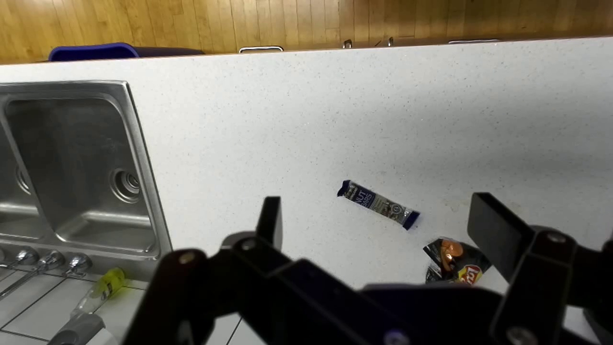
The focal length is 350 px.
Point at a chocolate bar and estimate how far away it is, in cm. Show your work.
Pixel: (381, 206)
Edges: (341, 186), (414, 222)
Apparent size = sqrt((414 - 341)^2 + (222 - 186)^2) = 81 px
Physical size ≈ 16.5 cm
Depth = focal length * physical size / apparent size = 350 * 16.5 / 81 = 71.3 cm
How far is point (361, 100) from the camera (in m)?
0.648
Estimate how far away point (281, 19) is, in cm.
168.5
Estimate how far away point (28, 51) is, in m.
2.173
